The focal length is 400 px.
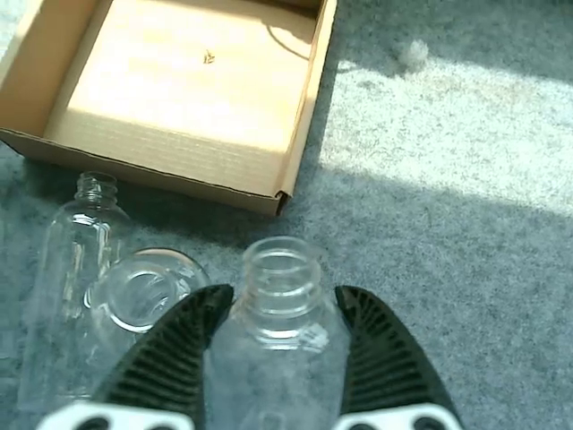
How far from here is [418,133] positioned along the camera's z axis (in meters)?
0.262

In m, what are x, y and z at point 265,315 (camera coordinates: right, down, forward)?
(-0.008, 0.027, 0.109)

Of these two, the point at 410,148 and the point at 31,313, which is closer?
the point at 31,313

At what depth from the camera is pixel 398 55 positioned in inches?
10.91

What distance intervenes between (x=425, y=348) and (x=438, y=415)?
16.4 cm

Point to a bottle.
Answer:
(278, 346)

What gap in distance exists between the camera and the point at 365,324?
105mm

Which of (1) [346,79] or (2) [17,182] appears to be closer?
(2) [17,182]

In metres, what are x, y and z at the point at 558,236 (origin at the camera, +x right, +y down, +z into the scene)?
(0.164, 0.013, 0.254)

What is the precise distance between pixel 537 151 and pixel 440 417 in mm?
250

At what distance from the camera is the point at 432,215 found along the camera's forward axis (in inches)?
9.76

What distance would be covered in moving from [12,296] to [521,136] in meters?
0.318

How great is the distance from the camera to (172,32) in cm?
26.0

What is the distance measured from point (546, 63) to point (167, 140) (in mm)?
269

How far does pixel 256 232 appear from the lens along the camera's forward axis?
232mm

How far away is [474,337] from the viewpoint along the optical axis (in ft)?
0.756

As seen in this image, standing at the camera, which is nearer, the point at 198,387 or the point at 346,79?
the point at 198,387

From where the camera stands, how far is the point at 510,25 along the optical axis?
29.5cm
